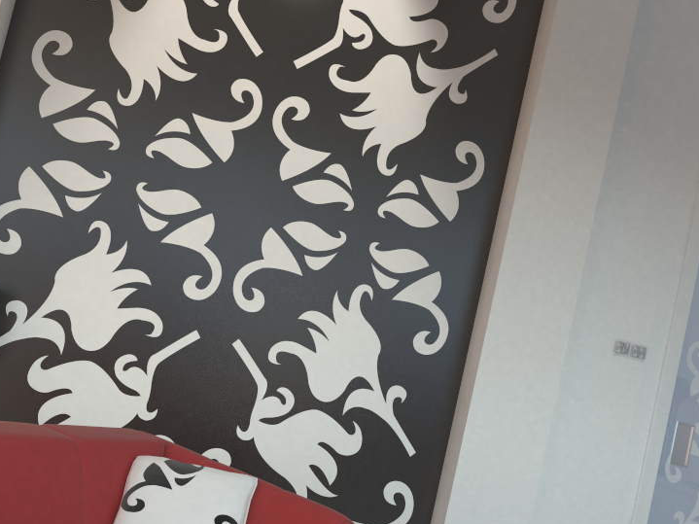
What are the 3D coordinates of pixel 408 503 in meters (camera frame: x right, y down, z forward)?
(0.28, 1.14, 4.04)

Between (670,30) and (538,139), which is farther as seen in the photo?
(670,30)

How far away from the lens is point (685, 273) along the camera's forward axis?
14.3 ft

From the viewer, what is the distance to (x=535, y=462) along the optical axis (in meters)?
3.96

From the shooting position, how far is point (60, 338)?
12.6 ft

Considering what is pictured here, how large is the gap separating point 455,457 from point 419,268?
90 cm

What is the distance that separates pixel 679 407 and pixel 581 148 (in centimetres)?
145

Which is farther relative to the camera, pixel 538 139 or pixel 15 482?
pixel 538 139

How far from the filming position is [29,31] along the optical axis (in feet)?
12.8

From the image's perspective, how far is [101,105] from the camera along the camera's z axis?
12.9ft

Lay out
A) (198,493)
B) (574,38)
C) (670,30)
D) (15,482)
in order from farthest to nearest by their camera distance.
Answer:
(670,30)
(574,38)
(198,493)
(15,482)

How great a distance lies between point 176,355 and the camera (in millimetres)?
3907

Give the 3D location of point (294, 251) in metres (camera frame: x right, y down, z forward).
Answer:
(-0.26, -0.05, 4.03)

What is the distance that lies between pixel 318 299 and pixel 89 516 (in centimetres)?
174

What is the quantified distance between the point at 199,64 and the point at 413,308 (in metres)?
1.52

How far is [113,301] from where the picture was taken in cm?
388

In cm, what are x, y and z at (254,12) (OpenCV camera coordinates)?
(-45, -117, 408)

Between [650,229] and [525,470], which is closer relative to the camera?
[525,470]

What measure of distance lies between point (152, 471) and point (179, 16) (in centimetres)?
226

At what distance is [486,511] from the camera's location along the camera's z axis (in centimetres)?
390

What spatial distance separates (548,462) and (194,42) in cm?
261

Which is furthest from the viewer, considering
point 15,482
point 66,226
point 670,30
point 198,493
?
point 670,30

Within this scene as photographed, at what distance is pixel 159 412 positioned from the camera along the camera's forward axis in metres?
3.87
